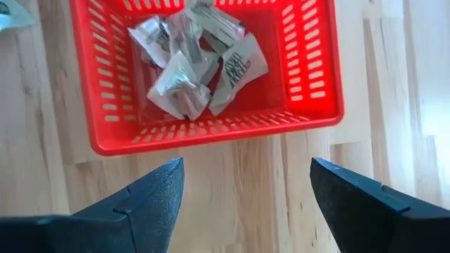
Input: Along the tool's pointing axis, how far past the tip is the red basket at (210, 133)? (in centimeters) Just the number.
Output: 3.0
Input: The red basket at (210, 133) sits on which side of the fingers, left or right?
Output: left
